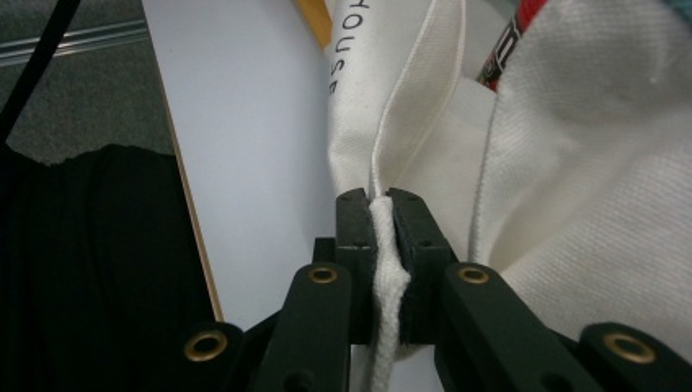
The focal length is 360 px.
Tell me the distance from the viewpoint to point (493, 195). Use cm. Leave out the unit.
14.5
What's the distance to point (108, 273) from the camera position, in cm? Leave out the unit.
24.2
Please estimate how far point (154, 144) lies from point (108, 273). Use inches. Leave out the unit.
29.5
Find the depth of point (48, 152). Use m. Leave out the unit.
0.860
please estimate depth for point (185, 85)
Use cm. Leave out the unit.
20.2
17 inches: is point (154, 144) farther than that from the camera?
yes
